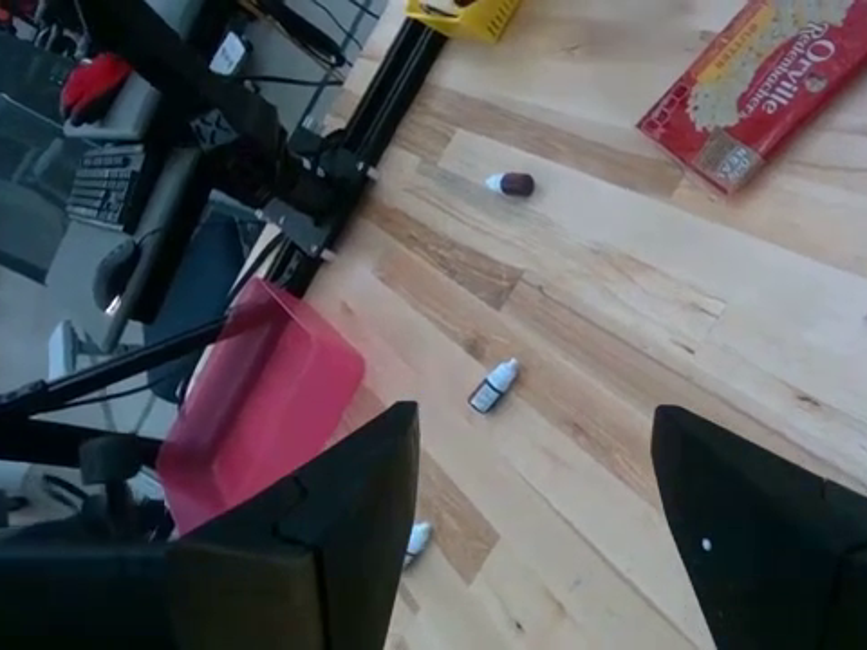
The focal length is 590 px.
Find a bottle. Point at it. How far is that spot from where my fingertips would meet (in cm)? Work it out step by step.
Where the fingertips would meet: at (541, 428), depth ≈ 10.9 cm
Bottle: at (492, 389), depth ≈ 44.8 cm
Forward = object depth - fingertip depth = 44.8 - 10.9 = 33.9 cm
Right of the fingertips ≈ -0.5 cm
Down from the fingertips ≈ 2.8 cm
Distance = √(forward² + right² + down²) = √(33.9² + (-0.5)² + 2.8²) = 34.0 cm
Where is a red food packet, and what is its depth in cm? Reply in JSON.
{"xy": [777, 64], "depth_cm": 37.8}
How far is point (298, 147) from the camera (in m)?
0.725
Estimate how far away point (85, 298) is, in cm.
104.0
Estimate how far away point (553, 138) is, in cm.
51.1
